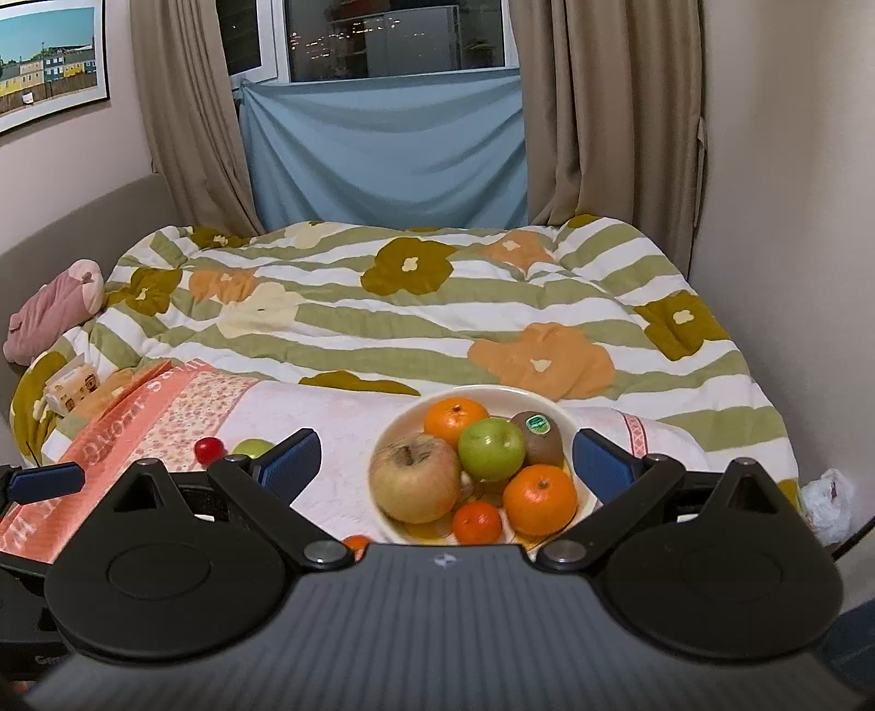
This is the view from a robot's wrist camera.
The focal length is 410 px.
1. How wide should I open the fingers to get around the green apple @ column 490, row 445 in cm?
5.2 centimeters.
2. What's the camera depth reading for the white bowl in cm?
40.6 centimeters.
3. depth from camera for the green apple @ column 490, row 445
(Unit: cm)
30.1 centimeters.
